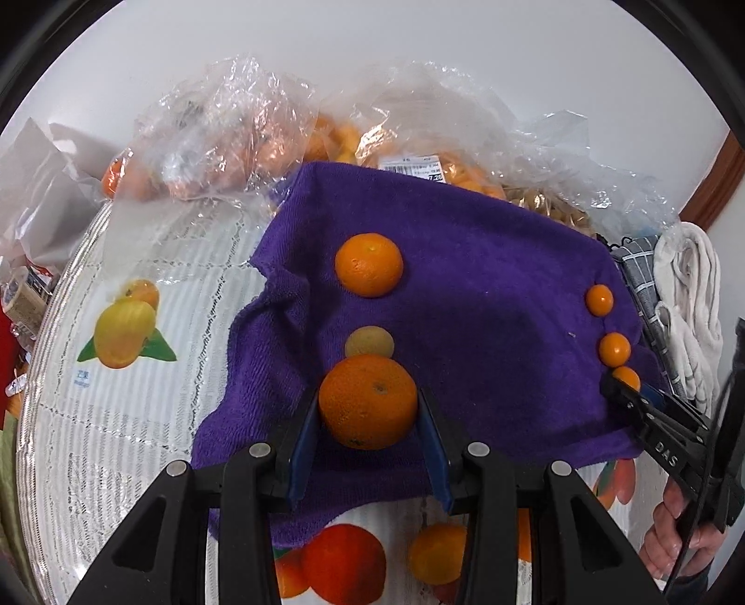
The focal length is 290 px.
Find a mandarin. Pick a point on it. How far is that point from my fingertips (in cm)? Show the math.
Where the fingertips would meet: pixel (367, 398), depth ~ 13.1 cm
Mandarin: pixel (367, 410), depth ~ 9.6 cm
Ahead = object depth - fingertip depth = 9.6 - 13.1 = -3.5 cm
Right of the fingertips ~ 0.0 cm
Down from the fingertips ~ -0.5 cm
Total distance = sqrt(ahead**2 + right**2 + down**2) = sqrt((-3.5)**2 + 0.0**2 + (-0.5)**2) = 3.5 cm
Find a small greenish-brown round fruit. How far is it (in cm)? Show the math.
Pixel: (369, 342)
Edge pixels: (346, 341), (393, 341)
Apparent span = 393 - 346 = 47 px
Actual span ~ 2.4 cm
Depth = focal length * actual span / apparent span = 290 * 2.4 / 47 = 14.8 cm
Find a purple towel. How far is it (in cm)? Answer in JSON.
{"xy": [489, 288], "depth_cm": 20.2}
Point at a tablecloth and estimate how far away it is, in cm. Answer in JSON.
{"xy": [139, 395], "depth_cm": 12.2}
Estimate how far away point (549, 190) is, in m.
0.245
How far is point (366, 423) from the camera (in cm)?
9.6
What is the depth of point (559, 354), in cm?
18.6
